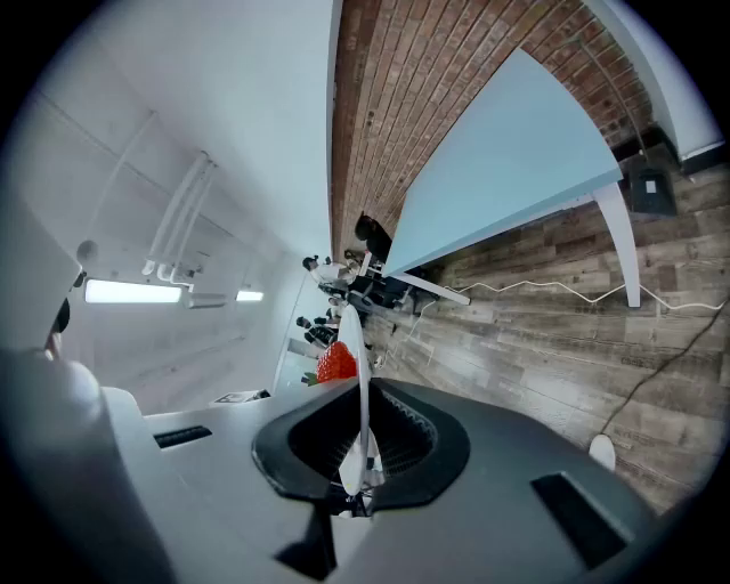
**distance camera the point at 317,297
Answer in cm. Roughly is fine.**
about 475 centimetres

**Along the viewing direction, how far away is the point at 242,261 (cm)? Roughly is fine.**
about 311 centimetres

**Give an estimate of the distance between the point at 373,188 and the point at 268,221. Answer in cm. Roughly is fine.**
about 232 centimetres

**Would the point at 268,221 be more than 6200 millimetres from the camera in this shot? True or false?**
false

